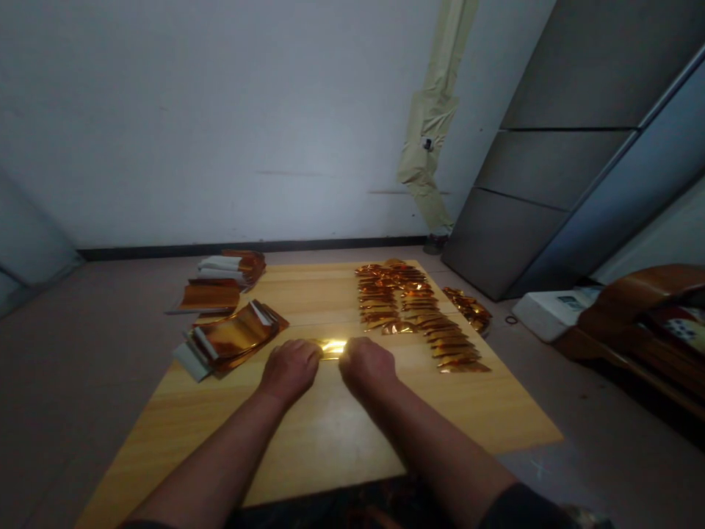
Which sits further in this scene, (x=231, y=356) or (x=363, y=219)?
(x=363, y=219)

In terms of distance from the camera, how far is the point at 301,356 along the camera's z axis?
384 millimetres

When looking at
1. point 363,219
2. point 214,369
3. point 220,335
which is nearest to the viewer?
point 214,369

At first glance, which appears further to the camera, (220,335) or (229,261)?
(229,261)

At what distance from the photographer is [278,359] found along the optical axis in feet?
1.268

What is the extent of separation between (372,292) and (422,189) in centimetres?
135.4

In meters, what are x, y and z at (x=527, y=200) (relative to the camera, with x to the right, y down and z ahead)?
(0.838, -0.407, 1.069)

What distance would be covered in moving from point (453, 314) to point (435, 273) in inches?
42.10

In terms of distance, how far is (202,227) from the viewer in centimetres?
152.1

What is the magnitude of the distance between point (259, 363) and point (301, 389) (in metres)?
0.106

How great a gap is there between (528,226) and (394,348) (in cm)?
110.0

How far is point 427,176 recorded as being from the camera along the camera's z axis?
5.034 feet

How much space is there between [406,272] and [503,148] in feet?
3.597

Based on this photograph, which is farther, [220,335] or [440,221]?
[440,221]

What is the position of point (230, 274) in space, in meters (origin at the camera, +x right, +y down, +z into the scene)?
(-0.293, 0.032, 0.570)

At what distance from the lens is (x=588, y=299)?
110.2cm

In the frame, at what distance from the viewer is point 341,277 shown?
2.214 ft

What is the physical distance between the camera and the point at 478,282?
145.2 cm

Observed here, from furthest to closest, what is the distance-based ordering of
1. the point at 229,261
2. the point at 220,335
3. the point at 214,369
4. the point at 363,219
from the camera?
1. the point at 363,219
2. the point at 229,261
3. the point at 220,335
4. the point at 214,369

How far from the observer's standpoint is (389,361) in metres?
0.380

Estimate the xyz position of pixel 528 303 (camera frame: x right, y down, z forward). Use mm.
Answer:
(878, 254, 1124)

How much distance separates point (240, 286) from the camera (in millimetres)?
582

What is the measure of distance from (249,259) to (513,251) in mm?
1254
